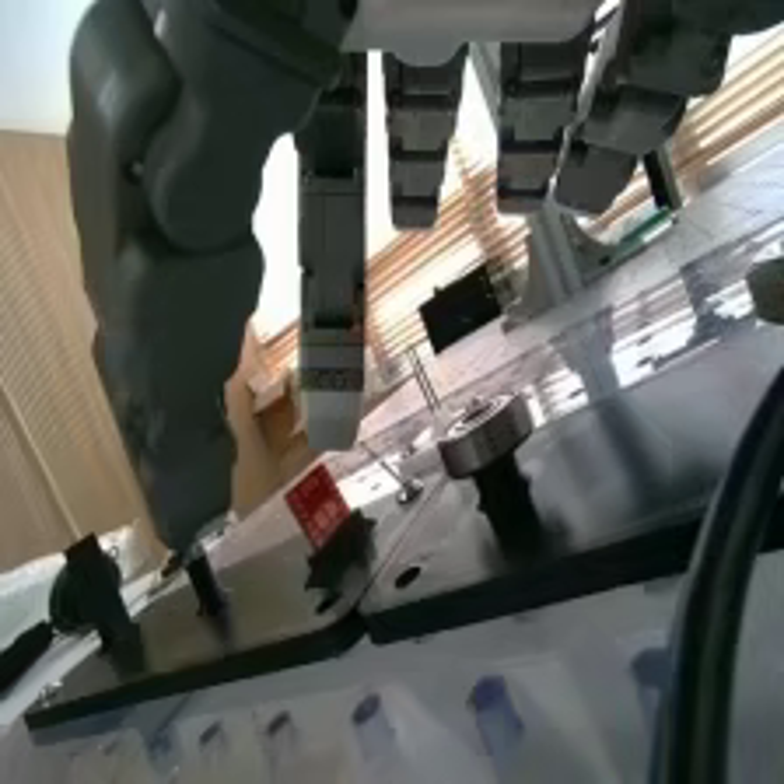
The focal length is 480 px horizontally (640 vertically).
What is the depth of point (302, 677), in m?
0.12
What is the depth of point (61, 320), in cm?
252.7
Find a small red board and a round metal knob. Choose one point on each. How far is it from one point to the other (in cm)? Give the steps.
Small red board: at (320, 509), depth ≈ 15.3 cm
Round metal knob: at (488, 435), depth ≈ 11.2 cm
Offset in the image plane ≈ 5.0 cm
Depth offset = 15.3 - 11.2 = 4.1 cm
Straight-line distance = sqrt(offset in the image plane^2 + depth offset^2) = sqrt(5.0^2 + 4.1^2) = 6.5 cm
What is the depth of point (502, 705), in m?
0.07
